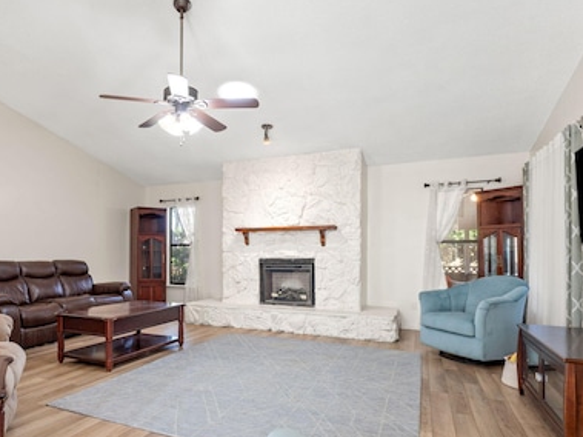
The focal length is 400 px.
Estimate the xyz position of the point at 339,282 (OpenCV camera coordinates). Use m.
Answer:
(0.61, 0.91, 5.71)

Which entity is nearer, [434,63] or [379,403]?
[379,403]

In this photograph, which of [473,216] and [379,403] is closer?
[379,403]

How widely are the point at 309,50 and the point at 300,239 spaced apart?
2781 mm

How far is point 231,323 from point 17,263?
3025 millimetres

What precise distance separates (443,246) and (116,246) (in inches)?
202

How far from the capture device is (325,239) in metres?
5.82

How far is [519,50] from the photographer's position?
12.8 ft

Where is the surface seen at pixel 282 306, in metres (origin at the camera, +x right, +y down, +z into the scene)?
(-0.17, 1.31, 5.85)

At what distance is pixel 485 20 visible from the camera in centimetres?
357

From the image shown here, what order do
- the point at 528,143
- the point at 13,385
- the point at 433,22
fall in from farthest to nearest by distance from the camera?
the point at 528,143 > the point at 433,22 > the point at 13,385

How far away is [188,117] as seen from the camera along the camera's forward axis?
124 inches

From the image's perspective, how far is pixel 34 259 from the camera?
505cm

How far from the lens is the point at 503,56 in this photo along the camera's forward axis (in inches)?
157

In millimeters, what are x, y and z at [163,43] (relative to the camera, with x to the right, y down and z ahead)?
(-1213, -1610, 3753)

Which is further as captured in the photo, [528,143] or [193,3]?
[528,143]

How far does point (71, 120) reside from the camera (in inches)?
203

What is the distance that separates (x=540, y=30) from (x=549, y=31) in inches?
3.0

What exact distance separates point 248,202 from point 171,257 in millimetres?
1999

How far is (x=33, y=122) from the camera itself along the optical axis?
5178mm

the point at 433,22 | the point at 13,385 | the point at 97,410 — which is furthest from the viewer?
the point at 433,22

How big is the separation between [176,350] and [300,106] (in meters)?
3.06

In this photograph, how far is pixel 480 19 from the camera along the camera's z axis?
3.55 meters
